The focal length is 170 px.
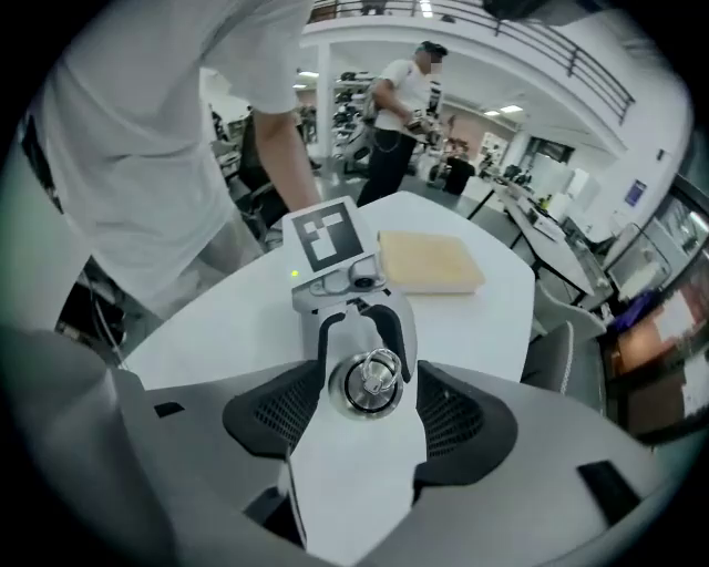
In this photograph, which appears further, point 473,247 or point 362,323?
point 473,247

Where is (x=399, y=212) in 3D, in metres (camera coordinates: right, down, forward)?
(0.123, -0.225, 0.516)

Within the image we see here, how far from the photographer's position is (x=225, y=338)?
238 millimetres

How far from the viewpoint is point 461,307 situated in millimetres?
318

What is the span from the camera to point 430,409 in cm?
7.1

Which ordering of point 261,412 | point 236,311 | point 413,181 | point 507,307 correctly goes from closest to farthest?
point 261,412, point 236,311, point 507,307, point 413,181

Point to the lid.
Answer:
(373, 381)

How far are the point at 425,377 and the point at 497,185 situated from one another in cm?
177.4

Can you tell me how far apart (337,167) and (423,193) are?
153.2cm

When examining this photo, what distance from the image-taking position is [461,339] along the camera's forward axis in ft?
0.909

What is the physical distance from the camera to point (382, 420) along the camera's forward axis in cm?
19.7

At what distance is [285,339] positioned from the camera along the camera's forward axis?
253mm

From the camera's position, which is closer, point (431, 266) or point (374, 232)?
point (431, 266)

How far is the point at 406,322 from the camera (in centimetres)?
17.2

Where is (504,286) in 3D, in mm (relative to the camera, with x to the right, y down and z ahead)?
(382, 14, 368)

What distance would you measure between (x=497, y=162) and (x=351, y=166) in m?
3.533

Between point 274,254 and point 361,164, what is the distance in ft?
9.546

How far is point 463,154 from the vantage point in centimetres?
291.5
